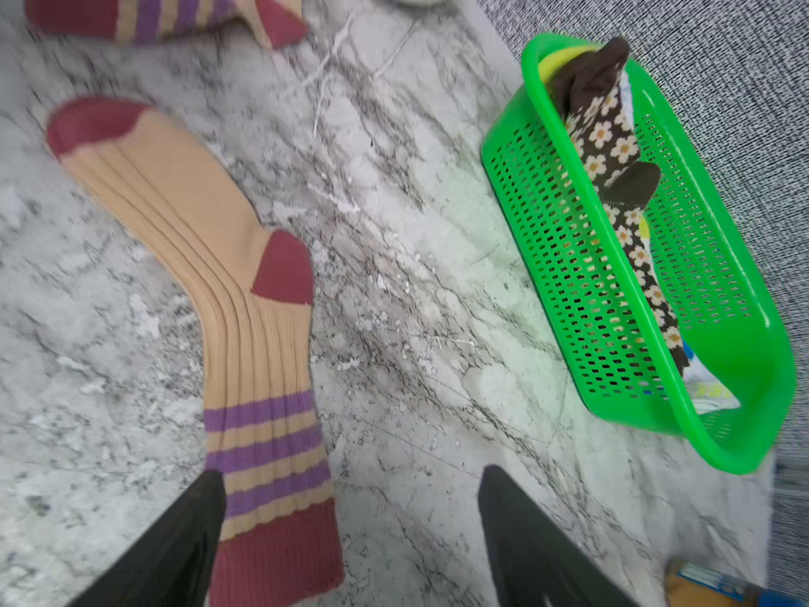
What is the sock at (283, 28)'s position relative to the fingertips, in the tool frame? Report lengths in cm. Round it. Leave out the unit. Count right and down and forward as positive. Answer: [-6, -15, 28]
How far must the arm move sideways so the gripper is aligned with the green basket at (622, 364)? Report lengths in cm. Round it. Leave out the unit. Positive means right. Answer: 23
would 40 centimetres of forward travel leave the gripper short of the green basket
Write 1 for yes and 0 for no. Answer: 0
